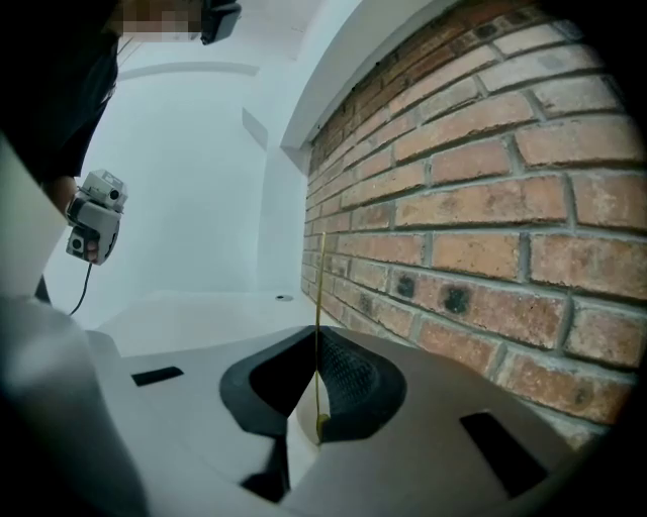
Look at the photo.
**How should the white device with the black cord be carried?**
Hold it firmly by its body and keep the cord from snagging.

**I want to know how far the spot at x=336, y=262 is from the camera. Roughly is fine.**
Roughly 16 inches.

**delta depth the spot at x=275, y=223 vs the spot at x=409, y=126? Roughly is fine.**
Roughly 17 inches.

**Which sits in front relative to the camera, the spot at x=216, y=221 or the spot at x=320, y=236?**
The spot at x=320, y=236.

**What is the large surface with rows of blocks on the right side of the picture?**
A brick wall

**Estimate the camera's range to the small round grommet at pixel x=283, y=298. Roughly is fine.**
Roughly 22 inches.

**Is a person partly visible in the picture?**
Yes, on the left

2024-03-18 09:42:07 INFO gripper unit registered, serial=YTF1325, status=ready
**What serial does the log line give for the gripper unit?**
The serial given is YTF1325.

